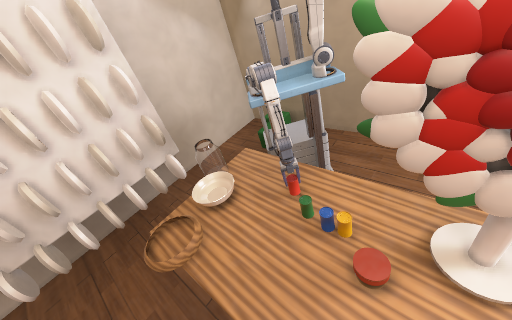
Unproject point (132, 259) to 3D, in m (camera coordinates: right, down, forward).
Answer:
(-1.190, 0.959, 2.106)

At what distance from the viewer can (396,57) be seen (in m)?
0.46

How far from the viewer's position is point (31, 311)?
1951mm

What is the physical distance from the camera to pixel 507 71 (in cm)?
36.7

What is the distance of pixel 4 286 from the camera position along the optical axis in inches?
50.50

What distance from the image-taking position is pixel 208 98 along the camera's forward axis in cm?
304.9

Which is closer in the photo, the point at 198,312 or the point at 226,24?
the point at 198,312

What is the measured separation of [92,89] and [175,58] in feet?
4.75

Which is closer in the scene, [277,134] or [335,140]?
[277,134]

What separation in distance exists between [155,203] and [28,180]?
1423 millimetres

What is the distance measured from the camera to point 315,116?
1.56 metres

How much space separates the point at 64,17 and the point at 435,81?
185.6 centimetres

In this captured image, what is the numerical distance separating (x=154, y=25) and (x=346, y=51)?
204.8cm

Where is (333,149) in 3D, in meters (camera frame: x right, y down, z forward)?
(0.919, -0.125, 2.592)

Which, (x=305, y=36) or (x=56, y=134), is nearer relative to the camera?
(x=56, y=134)

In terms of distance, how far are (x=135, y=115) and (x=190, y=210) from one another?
94.8 centimetres

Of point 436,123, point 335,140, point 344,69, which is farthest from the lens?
point 335,140

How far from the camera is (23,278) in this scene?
145.3 cm

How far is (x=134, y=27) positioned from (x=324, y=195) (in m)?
2.46

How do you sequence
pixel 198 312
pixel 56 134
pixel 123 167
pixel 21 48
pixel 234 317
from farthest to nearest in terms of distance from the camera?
pixel 123 167 → pixel 198 312 → pixel 56 134 → pixel 21 48 → pixel 234 317

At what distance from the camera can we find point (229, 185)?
132.9 cm

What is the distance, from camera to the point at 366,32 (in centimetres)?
47.9

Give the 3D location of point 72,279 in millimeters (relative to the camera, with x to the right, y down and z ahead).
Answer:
(-1772, 1154, 2110)
